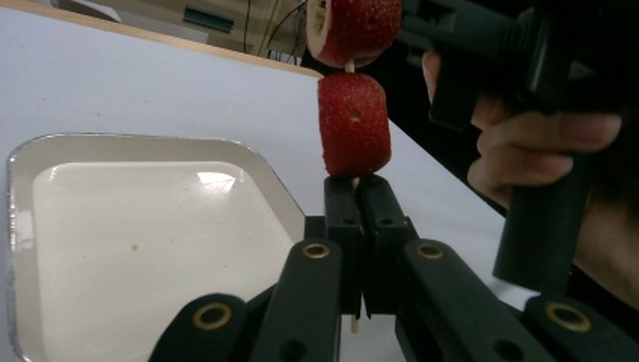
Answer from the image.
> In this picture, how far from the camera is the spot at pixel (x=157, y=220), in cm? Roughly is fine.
I'd say 19 centimetres.
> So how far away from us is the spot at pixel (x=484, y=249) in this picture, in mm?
342 millimetres, roughly.
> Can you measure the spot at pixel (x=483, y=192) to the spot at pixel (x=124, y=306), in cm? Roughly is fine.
Looks like 17 centimetres.
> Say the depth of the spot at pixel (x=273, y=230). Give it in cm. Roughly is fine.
Somewhere near 23 centimetres.
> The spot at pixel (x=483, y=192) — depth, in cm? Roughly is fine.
It's about 14 centimetres away.
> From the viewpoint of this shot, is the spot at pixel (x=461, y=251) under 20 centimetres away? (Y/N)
N
